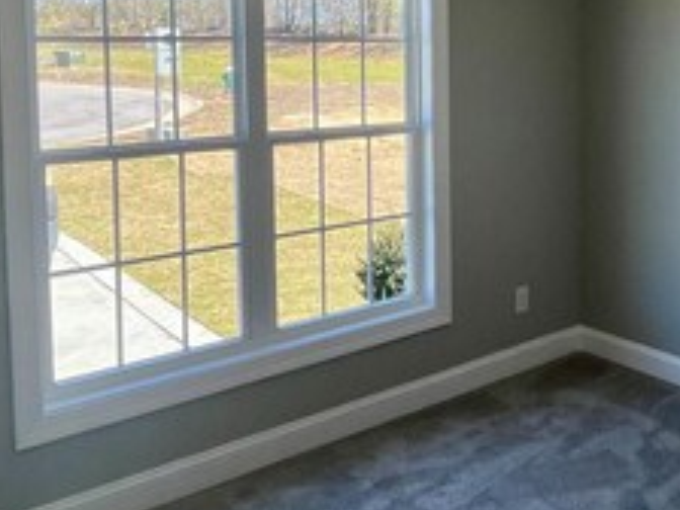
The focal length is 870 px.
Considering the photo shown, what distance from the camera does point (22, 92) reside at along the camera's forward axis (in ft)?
9.82

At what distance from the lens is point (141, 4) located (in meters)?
3.23

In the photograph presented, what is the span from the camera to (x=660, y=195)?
156 inches

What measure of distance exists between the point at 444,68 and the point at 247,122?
95cm

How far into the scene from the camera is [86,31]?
3.14 meters

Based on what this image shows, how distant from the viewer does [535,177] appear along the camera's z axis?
425 centimetres

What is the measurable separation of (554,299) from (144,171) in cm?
216

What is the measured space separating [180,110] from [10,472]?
1.31m

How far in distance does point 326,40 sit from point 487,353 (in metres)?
1.66

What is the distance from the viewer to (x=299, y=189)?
12.1ft

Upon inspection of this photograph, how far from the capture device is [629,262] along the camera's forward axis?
4186 millimetres

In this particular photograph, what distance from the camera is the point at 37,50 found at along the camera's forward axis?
3.06 m

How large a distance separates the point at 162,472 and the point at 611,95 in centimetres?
260

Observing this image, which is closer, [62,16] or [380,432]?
[62,16]

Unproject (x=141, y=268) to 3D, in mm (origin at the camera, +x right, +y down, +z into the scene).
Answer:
(-669, 39, 3373)

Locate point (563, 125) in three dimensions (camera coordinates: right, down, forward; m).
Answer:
(1.14, -0.66, 4.29)

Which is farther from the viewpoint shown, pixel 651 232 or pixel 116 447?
pixel 651 232

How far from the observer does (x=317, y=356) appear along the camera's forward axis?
3.71m

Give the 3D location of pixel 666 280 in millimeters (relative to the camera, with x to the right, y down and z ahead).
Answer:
(1579, 133, 3994)

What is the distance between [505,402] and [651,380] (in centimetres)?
74

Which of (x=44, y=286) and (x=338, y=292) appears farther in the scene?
(x=338, y=292)
